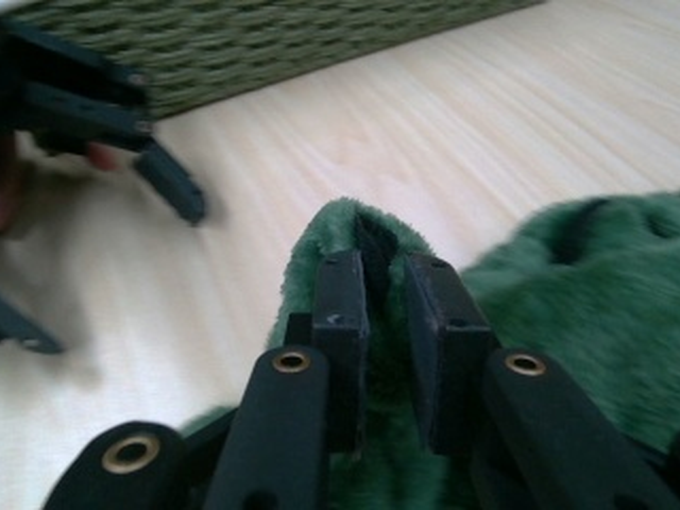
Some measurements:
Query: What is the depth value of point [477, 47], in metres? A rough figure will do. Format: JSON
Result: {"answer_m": 0.32}
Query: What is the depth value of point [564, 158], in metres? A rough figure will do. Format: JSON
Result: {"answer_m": 0.25}
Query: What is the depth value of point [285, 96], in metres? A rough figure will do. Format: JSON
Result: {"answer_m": 0.29}
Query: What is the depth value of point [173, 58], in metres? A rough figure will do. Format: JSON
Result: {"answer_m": 0.26}
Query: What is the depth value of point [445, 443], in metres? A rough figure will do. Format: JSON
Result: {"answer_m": 0.07}
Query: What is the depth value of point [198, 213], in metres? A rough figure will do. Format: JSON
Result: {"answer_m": 0.21}
